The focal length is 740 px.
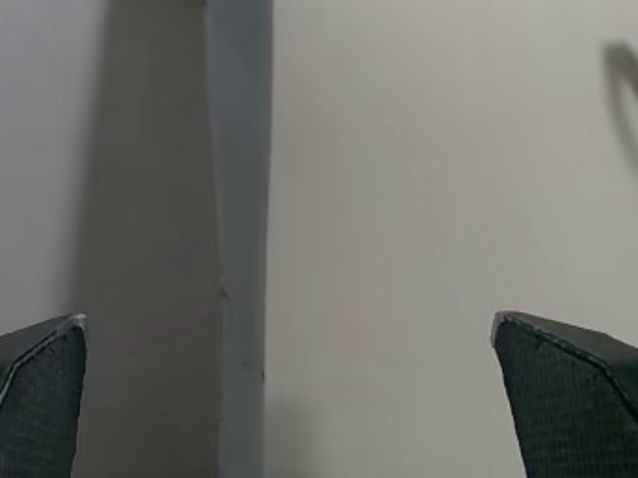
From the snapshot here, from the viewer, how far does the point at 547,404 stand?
0.302ft

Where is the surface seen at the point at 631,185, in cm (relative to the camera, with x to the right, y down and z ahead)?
(6.9, -1.2, 17.6)

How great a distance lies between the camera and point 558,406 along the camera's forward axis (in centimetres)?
8.9

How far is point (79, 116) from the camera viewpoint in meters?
0.147

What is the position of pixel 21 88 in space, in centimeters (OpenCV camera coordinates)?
(-6.1, -3.1, 14.7)

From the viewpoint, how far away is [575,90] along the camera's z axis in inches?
7.33

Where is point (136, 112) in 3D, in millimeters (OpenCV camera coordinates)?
(-38, -26, 150)

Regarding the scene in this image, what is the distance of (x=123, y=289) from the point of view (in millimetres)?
131

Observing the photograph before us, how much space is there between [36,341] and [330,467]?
0.190 feet

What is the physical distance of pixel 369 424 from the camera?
0.130 m

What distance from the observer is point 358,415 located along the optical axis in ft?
0.429

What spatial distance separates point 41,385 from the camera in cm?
8.3

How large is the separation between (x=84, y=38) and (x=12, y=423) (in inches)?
4.28

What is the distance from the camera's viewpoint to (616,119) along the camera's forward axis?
0.184 m
